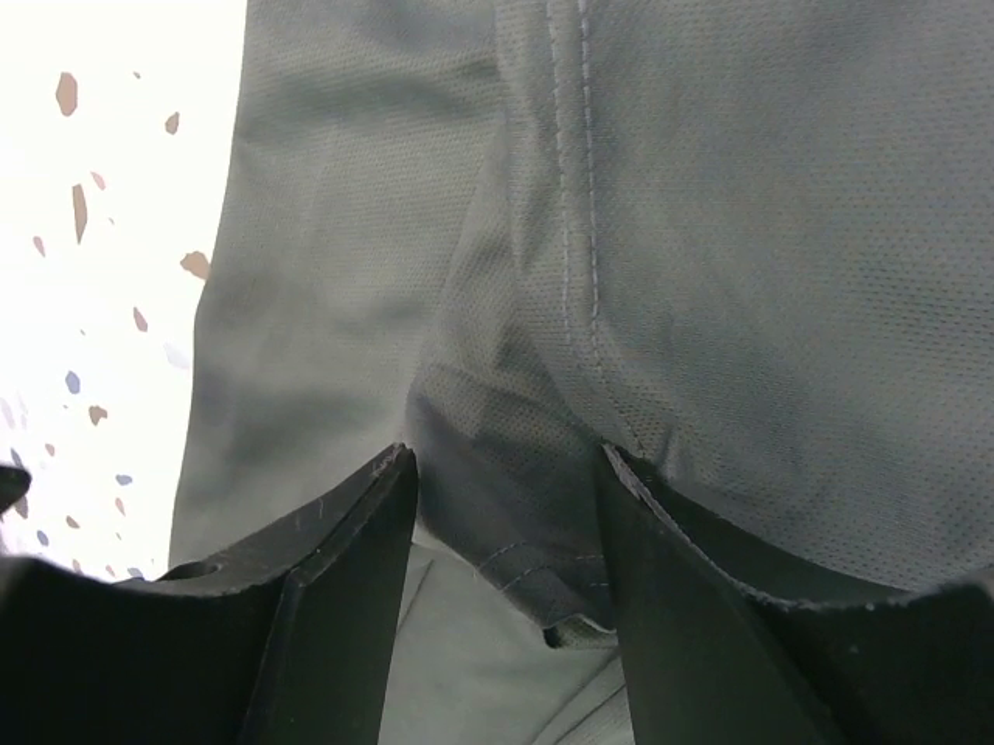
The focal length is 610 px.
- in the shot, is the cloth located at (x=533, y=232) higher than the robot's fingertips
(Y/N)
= Y
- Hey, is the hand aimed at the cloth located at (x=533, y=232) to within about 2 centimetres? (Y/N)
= N
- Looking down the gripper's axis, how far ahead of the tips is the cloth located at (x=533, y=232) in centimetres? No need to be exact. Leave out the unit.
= 3
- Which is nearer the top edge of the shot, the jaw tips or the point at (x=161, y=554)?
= the jaw tips
